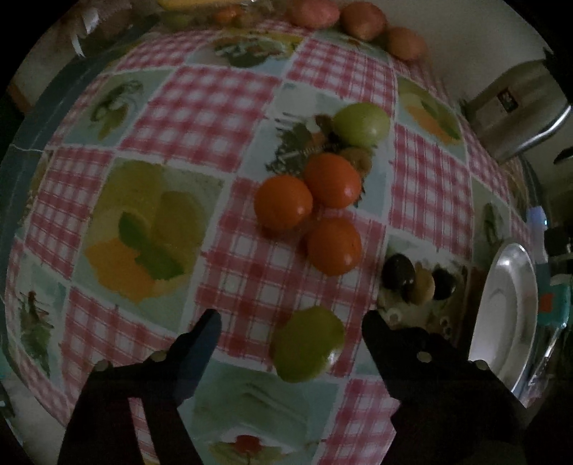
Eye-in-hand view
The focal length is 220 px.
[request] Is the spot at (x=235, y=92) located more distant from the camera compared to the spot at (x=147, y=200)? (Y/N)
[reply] Y
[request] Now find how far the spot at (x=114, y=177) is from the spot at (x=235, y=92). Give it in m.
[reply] about 0.134 m
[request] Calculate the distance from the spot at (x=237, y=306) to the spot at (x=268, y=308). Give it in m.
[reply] about 0.021 m
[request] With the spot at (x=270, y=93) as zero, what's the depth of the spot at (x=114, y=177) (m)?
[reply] about -0.032 m
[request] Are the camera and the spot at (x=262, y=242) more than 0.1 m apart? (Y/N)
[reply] Y
